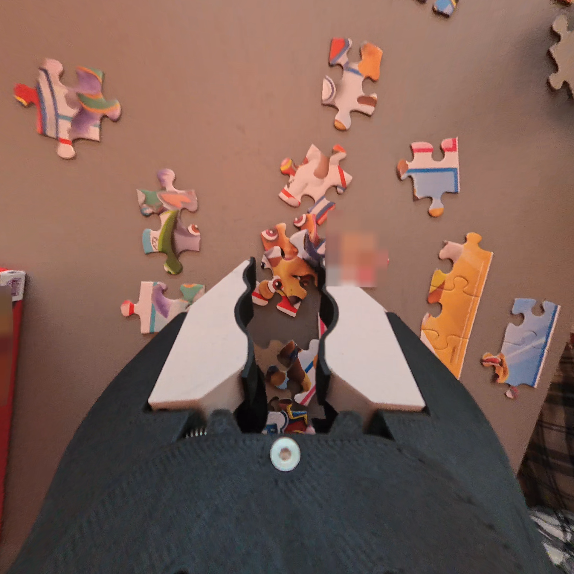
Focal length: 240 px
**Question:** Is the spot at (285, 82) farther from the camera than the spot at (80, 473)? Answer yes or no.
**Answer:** yes

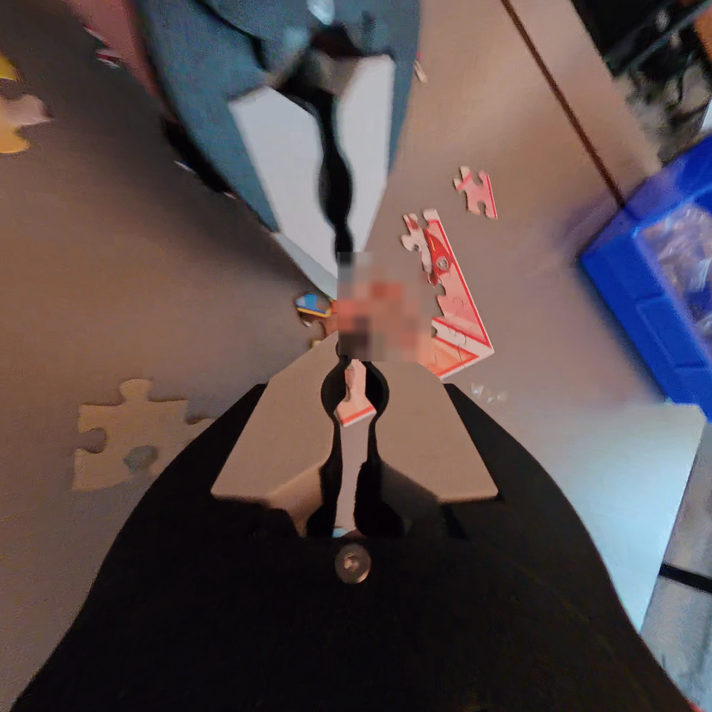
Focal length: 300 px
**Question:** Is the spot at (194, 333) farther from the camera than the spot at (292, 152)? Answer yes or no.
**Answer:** yes

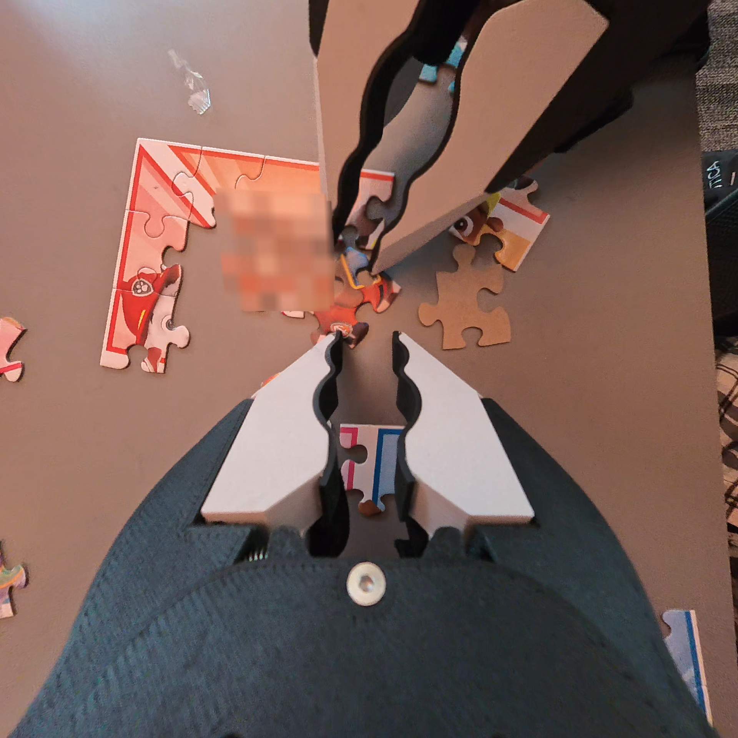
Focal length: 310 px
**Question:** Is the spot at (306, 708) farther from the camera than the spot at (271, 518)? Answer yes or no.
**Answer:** no

